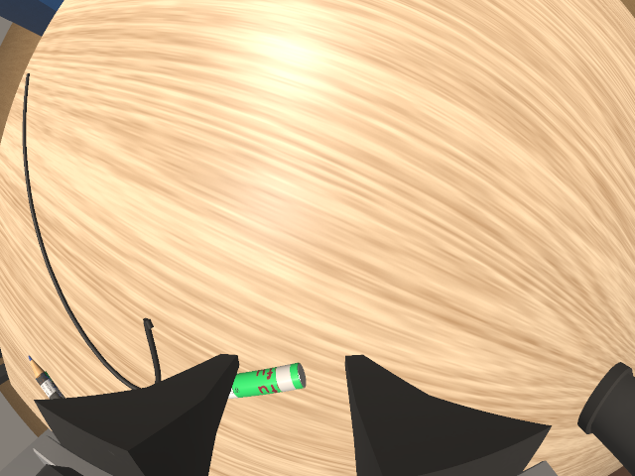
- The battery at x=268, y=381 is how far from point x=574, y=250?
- approximately 0.210 m
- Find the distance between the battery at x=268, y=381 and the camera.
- approximately 0.120 m
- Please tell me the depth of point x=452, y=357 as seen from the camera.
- approximately 0.130 m
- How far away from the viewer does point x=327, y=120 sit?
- approximately 0.118 m
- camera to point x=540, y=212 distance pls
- approximately 0.118 m
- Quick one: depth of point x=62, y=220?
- approximately 0.129 m
